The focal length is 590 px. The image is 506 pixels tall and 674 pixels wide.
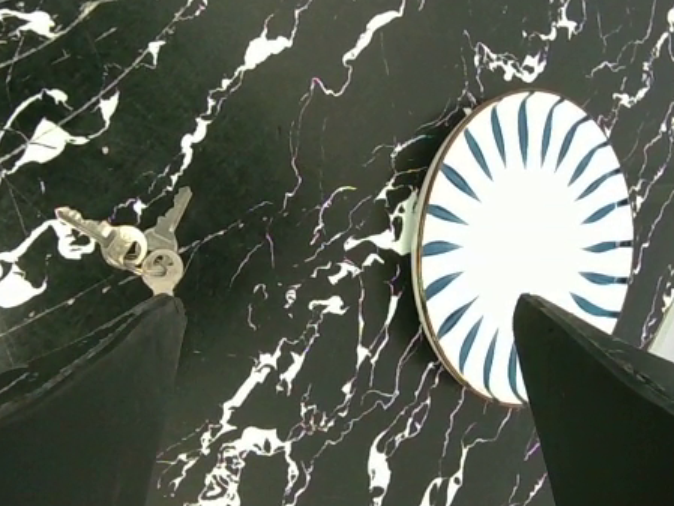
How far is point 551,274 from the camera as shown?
39.9 centimetres

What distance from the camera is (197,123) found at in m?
0.275

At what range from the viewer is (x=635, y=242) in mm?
460

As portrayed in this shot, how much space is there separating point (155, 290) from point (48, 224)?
0.173 feet

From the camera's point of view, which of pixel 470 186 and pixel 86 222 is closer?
pixel 86 222

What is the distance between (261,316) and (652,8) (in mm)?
398

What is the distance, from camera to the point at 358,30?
0.315 meters

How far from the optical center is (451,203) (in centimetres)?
34.6

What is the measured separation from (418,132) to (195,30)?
5.41 inches

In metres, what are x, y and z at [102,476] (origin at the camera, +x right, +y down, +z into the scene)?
(-0.040, 0.038, 0.104)

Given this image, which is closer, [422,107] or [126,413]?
[126,413]

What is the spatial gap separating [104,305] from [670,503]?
23.5 cm

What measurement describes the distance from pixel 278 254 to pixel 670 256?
36.3 centimetres

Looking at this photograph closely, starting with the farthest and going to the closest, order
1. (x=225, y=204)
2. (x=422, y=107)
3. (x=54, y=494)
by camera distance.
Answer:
(x=422, y=107)
(x=225, y=204)
(x=54, y=494)

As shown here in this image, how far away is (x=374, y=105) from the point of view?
1.062 feet

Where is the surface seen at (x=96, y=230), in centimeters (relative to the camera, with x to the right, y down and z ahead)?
(-10.3, -1.0, 25.5)

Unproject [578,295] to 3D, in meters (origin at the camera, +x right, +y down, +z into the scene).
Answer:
(0.171, 0.030, 0.413)

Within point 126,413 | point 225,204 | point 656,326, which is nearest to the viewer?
point 126,413

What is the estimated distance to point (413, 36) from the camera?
0.333m

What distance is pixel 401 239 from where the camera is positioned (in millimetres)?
340

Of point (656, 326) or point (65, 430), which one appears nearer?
point (65, 430)

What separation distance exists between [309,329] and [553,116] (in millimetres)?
215

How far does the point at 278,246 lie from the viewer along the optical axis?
30.2 centimetres
